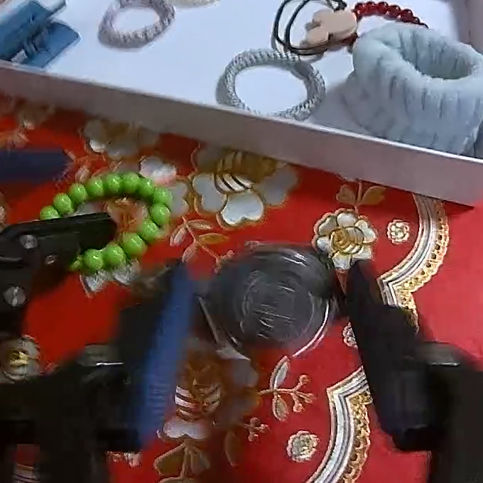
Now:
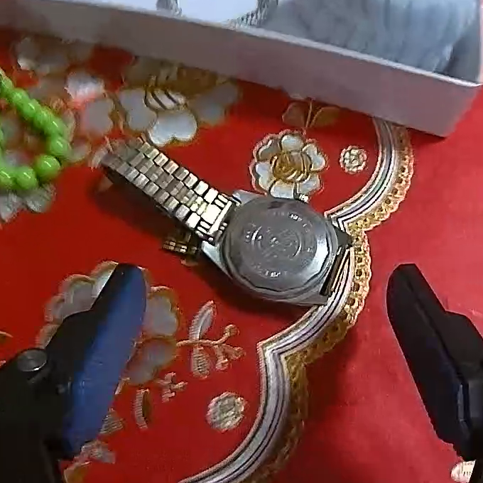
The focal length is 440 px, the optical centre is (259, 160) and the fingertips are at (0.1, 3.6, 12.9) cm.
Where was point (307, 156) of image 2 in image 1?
[360, 230]
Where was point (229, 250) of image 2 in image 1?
[303, 314]
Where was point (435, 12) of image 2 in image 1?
[465, 101]
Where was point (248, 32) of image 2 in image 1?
[305, 126]
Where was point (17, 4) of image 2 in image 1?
[83, 92]
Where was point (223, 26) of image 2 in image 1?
[282, 120]
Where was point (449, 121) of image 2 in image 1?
[478, 193]
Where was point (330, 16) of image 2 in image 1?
[373, 105]
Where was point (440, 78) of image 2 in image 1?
[470, 160]
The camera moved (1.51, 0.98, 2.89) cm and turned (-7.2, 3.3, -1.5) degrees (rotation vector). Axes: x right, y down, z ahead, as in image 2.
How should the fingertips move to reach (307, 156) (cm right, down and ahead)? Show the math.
In image 1: (360, 230)
Lens distortion: too large to triangulate
Depth by eye ≈ 16.8 cm
Right of the camera = (x - centre x) * depth / focal length = (307 - 259) * 16.8 / 440 = 1.8 cm
Down from the camera = (y - centre y) * depth / focal length = (156 - 160) * 16.8 / 440 = -0.2 cm
From the fingertips = (right, down, depth) - fingertips = (1.8, -0.2, 16.8) - (0.1, 3.6, 12.9) = (1.7, -3.8, 3.9) cm
Between the fingers? no
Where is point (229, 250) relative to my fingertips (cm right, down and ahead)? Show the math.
In image 1: (303, 314)
Lens distortion: small
With the camera's turn undone = (303, 314) rotated by (7.2, -3.3, 1.5) degrees = (273, 255)
Shift in x = 273 - 229 = 44 px
Pixels from centre = 273 - 259 = 14 px
Depth = (focal length * move right - pixels from centre * move ahead) / shift = (440 * 1.51 - 14 * 2.89) / 44 = (664.4 - 40.46) / 44 = 623.94 / 44 = 14.2 cm
Right of the camera = (x - centre x) * depth / focal length = (229 - 259) * 14.2 / 440 = -1.0 cm
Down from the camera = (y - centre y) * depth / focal length = (250 - 160) * 14.2 / 440 = 2.9 cm
From the fingertips = (right, down, depth) - fingertips = (-1.0, 2.9, 14.2) - (0.1, 3.6, 12.9) = (-1.1, -0.7, 1.3) cm
Between the fingers? maybe
